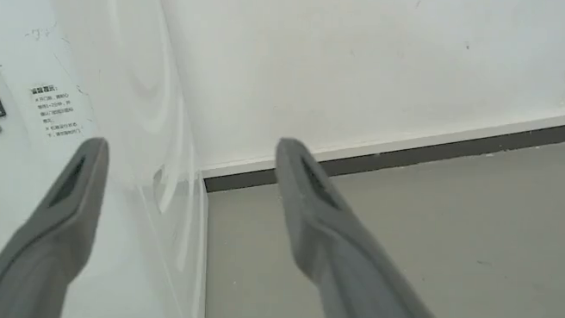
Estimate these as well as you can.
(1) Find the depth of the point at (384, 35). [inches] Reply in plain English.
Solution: The z-distance from the camera to the point at (384, 35) is 34.1 inches.
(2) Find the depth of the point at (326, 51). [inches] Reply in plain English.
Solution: The z-distance from the camera to the point at (326, 51) is 34.0 inches.
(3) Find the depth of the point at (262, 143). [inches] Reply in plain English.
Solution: The z-distance from the camera to the point at (262, 143) is 37.1 inches.
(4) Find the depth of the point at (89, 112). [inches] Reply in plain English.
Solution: The z-distance from the camera to the point at (89, 112) is 12.7 inches.
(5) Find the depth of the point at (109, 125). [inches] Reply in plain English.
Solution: The z-distance from the camera to the point at (109, 125) is 14.0 inches.
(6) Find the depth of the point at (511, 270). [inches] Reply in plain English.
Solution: The z-distance from the camera to the point at (511, 270) is 30.1 inches.
